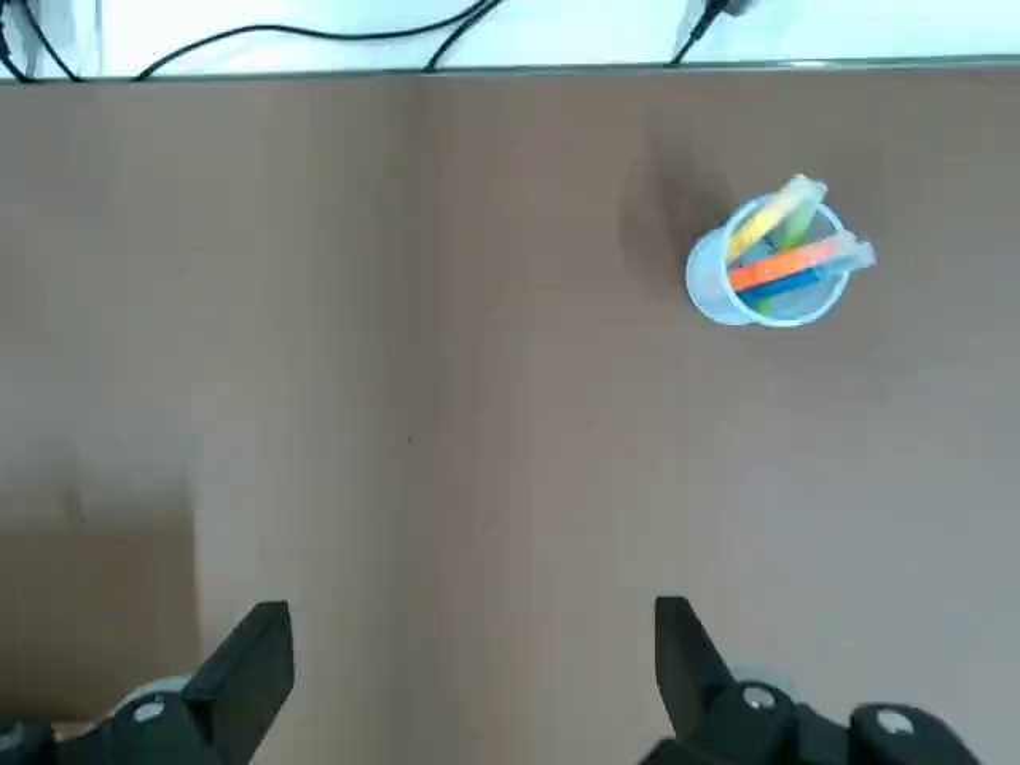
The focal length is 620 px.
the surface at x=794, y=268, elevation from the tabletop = 8.8 cm.
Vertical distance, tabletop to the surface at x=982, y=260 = 0.0 cm.
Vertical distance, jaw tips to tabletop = 36.7 cm.
